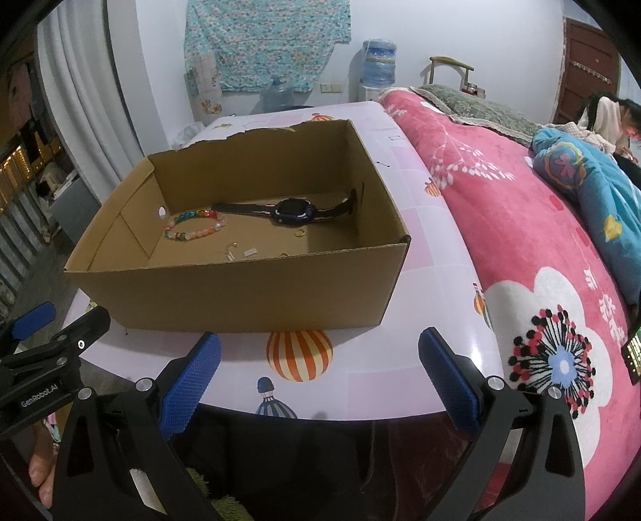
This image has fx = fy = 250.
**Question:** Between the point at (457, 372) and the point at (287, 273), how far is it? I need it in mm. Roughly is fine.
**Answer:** 105 mm

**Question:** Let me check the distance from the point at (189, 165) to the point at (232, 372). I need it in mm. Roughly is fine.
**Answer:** 275 mm

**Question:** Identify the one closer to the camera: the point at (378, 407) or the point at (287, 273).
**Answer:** the point at (287, 273)

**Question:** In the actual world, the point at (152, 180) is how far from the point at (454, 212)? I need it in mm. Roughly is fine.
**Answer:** 439 mm

